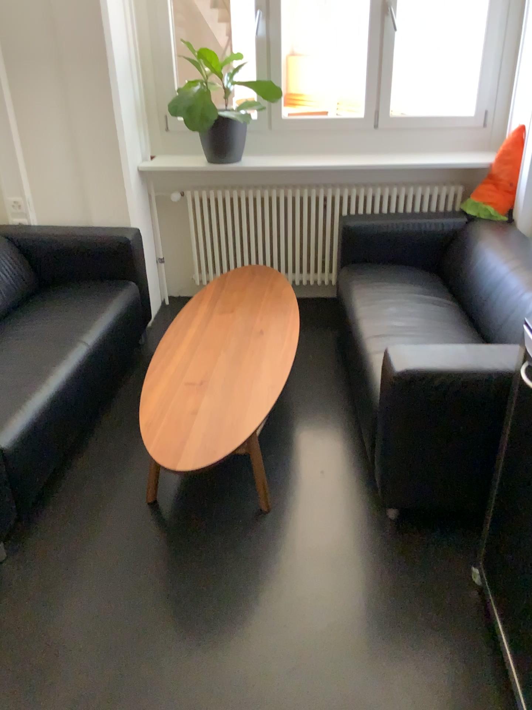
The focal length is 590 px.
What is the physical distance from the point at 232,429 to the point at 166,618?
593 millimetres

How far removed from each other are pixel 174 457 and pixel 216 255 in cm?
208

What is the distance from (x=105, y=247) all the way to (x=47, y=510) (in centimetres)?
141

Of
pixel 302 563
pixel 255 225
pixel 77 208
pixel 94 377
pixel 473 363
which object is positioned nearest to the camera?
pixel 473 363

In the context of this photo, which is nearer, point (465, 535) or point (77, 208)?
point (465, 535)

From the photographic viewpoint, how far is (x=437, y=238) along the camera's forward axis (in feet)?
10.6

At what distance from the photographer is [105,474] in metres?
2.34

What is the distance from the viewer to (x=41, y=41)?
9.45 ft

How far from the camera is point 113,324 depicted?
2732 millimetres

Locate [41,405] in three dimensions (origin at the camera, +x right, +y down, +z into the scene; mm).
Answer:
(-778, 201, 2047)

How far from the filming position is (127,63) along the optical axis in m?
3.11

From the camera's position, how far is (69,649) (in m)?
1.67

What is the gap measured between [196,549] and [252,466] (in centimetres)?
35

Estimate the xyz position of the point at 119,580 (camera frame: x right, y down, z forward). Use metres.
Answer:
(-0.46, 0.74, 1.87)

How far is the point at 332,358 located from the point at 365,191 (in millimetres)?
1021

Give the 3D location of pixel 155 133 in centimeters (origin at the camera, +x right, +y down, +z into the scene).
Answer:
(-65, -127, 348)

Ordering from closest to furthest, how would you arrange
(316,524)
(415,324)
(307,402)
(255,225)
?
(316,524) < (415,324) < (307,402) < (255,225)

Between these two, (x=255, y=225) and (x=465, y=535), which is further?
(x=255, y=225)

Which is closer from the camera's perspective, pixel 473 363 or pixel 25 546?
pixel 473 363

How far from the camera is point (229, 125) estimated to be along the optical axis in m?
3.25

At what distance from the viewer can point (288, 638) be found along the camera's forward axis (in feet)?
5.50

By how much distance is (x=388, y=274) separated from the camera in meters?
3.08

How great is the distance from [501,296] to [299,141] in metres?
1.70
